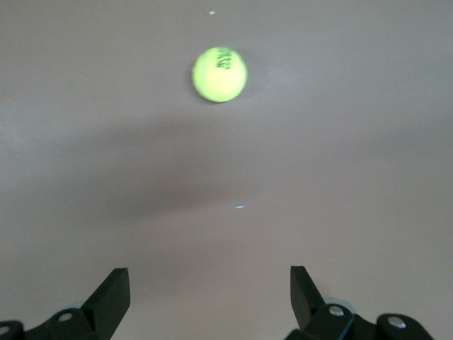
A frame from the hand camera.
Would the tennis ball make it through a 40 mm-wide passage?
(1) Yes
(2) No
(2)
